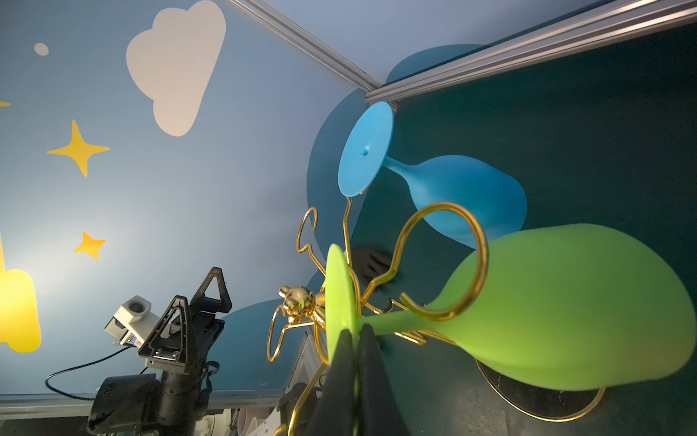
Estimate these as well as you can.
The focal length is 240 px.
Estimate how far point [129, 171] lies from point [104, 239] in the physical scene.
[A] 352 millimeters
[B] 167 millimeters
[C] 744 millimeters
B

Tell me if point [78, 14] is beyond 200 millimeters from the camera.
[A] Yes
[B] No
A

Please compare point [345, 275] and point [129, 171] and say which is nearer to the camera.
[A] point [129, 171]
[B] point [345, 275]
B

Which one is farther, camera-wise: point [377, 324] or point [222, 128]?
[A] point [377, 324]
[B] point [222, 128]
B

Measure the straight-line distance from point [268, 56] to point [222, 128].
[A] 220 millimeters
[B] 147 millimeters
A

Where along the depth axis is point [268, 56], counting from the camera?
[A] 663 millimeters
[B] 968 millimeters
A

